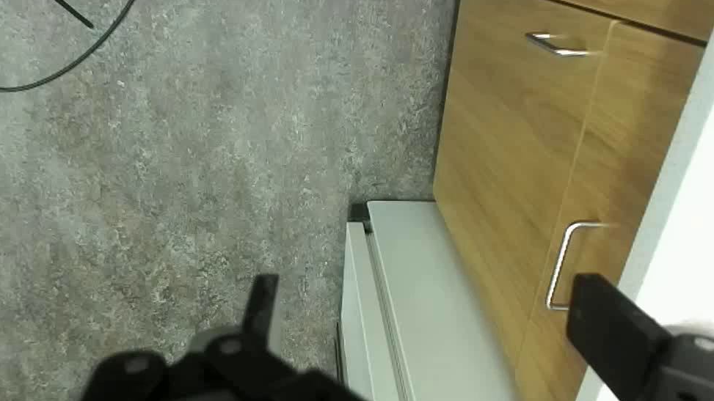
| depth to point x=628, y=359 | 0.4 feet |
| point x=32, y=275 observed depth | 4.6 feet |
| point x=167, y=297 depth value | 4.8 feet |
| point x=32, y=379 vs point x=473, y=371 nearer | point x=473, y=371 |
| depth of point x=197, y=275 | 4.7 feet |
